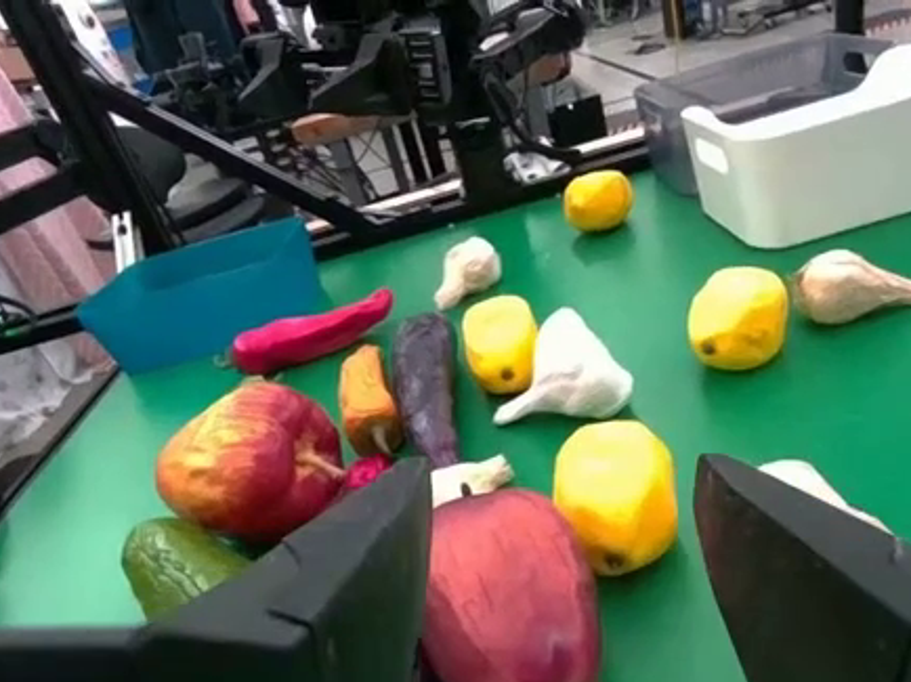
**is the gripper right of the garlic bulb at x=844, y=286**
no

**Give the horizontal offset in the image from the fingertips to the cucumber. (Unit: centimeters) Positive means left.**
14.3

**How far should I advance the hand so its fingertips are level with the cucumber (centimeters)?**
14.6

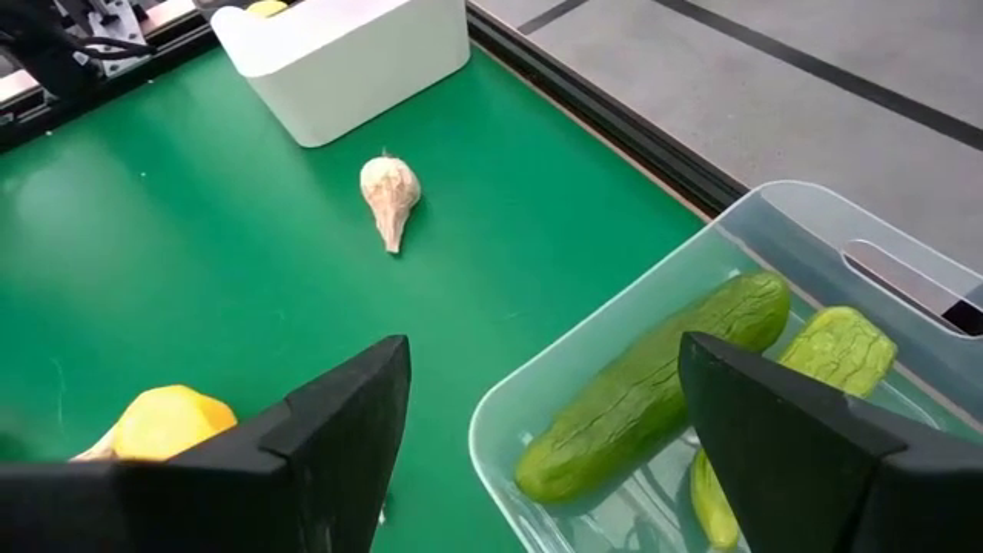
**is the gripper right of the cucumber at x=622, y=415**
no

**How far should I advance the hand so its fingertips are level with the cucumber at x=622, y=415 (centimeters)?**
8.9

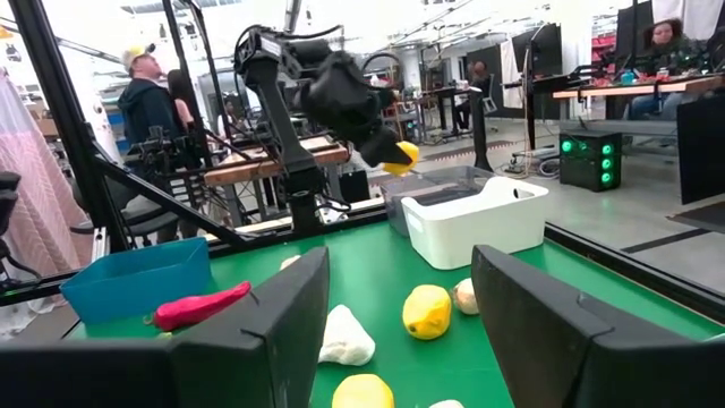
**is the gripper right of the fruit at x=426, y=307**
no

**How far should I advance the hand so its fingertips are level with the fruit at x=426, y=307 (centimeters)?**
22.5

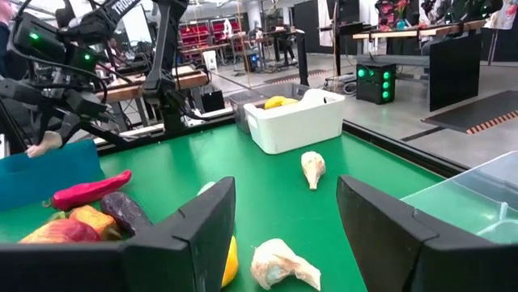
**is the gripper right of the dark purple toy eggplant**
yes

**How far should I advance the hand so its fingertips are level with the dark purple toy eggplant (centimeters)?**
21.5

